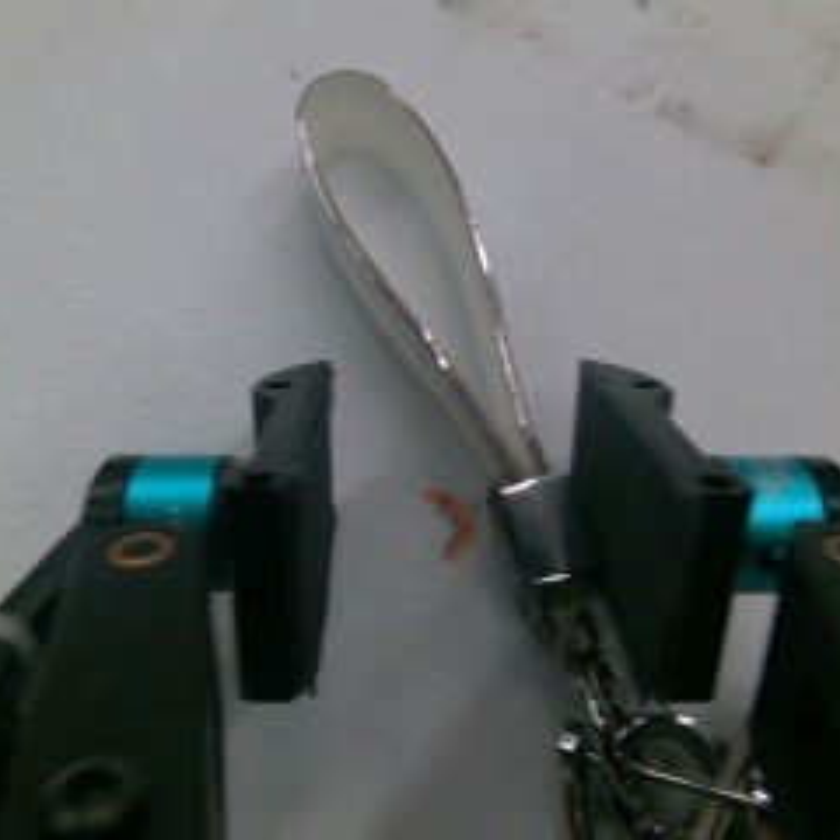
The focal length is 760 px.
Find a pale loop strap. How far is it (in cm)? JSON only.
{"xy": [355, 120], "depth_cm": 13.9}
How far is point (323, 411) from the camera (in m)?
0.090
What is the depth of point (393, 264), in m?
0.130
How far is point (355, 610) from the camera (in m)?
0.106
